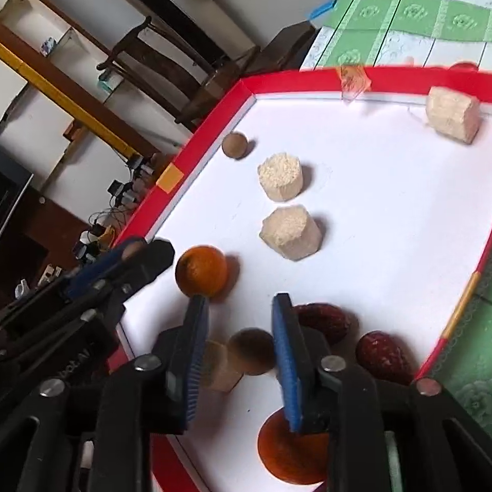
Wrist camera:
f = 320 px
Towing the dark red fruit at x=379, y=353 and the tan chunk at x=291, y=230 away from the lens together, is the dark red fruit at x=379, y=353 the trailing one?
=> yes
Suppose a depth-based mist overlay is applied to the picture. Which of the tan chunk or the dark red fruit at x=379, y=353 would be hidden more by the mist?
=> the tan chunk
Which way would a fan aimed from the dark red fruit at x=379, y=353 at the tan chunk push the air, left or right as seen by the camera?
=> left
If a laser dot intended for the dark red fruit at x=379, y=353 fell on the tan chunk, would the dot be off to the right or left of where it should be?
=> left
